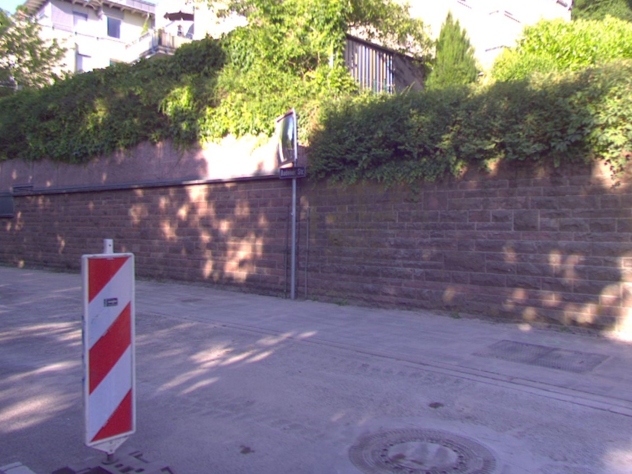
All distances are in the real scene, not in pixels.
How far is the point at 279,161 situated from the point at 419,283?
3659 mm

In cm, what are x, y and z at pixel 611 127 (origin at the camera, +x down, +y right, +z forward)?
(-138, 382, 699)

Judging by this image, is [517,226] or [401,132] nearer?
[517,226]

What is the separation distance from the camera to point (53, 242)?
17.2m

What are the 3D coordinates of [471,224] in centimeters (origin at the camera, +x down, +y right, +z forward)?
(-18, 231, 817)

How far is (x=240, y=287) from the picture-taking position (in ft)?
38.4

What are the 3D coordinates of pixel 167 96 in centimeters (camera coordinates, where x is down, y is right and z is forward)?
(-349, -377, 1431)

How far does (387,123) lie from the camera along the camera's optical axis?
8.97m

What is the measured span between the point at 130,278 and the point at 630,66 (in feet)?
39.1

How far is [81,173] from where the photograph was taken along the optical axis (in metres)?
17.5

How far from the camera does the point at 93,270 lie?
15635mm

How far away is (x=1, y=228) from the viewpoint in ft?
63.4

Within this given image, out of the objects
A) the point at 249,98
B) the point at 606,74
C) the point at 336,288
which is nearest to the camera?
the point at 606,74

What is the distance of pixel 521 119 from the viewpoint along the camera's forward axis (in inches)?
302

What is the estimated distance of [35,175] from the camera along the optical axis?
19258mm

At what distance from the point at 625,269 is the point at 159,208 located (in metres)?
10.4

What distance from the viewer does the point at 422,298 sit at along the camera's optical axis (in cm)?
868

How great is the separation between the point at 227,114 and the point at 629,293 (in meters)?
9.24

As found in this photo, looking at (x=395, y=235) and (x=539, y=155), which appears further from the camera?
(x=395, y=235)

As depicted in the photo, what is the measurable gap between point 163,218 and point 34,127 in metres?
8.38

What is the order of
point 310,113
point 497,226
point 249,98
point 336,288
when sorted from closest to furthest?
point 497,226 → point 336,288 → point 310,113 → point 249,98

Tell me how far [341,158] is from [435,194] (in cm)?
198

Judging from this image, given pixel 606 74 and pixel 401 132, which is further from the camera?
pixel 401 132
